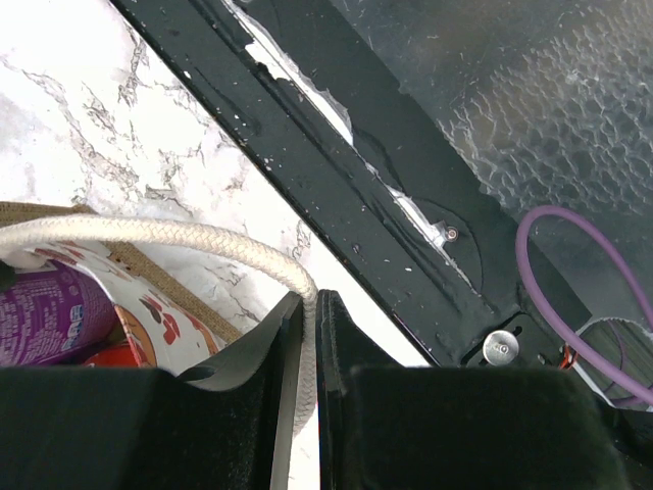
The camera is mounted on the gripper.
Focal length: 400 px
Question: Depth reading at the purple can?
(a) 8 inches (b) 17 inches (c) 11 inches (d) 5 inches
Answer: (a)

